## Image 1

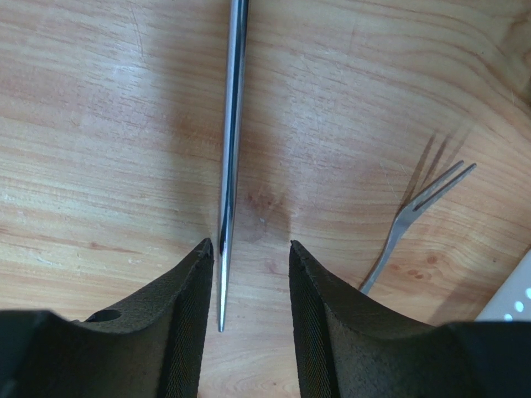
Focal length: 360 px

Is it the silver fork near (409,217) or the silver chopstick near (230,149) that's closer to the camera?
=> the silver chopstick
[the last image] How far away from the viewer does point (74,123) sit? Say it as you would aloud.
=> twelve centimetres
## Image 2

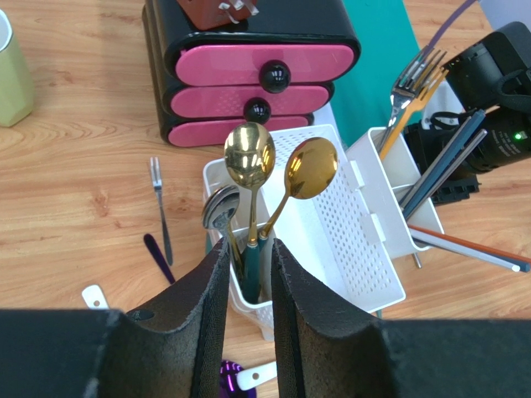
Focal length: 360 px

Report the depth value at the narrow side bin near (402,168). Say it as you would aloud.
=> thirty-eight centimetres
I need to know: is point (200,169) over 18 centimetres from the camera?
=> yes
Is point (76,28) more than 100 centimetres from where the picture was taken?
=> no
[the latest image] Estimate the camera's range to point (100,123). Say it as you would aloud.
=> forty-four centimetres
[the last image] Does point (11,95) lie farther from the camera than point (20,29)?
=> no
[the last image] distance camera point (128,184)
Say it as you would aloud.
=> forty-two centimetres
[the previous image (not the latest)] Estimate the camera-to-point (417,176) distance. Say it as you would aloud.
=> fifteen centimetres
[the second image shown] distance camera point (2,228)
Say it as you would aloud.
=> thirty-six centimetres
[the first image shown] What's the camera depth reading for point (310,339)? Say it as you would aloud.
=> nine centimetres
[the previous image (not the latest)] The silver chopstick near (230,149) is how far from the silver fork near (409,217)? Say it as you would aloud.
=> eight centimetres
